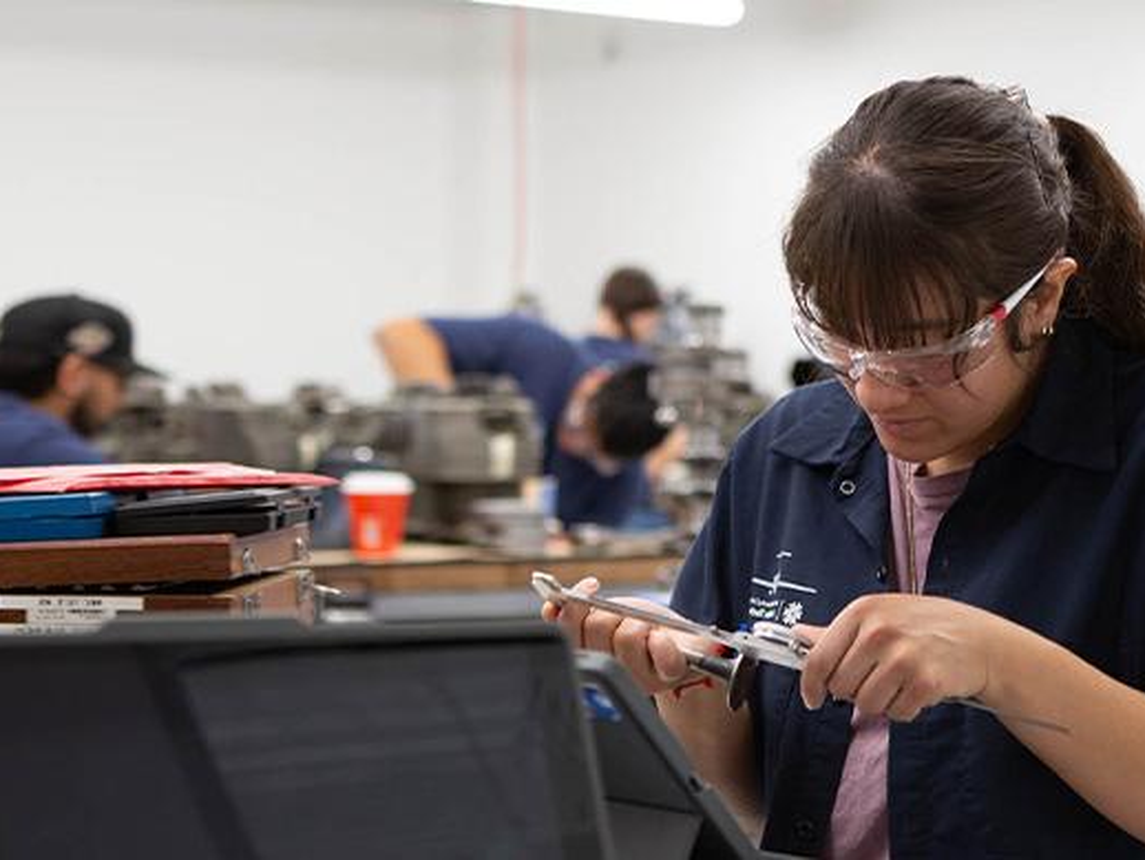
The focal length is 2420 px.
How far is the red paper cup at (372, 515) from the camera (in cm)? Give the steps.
Endpoints: (376, 470), (376, 560)
True size ~ 17.3 cm
Size in the image = 560 - 470 = 90 px
Depth = focal length * true size / size in the image = 2420 * 17.3 / 90 = 465.2 cm
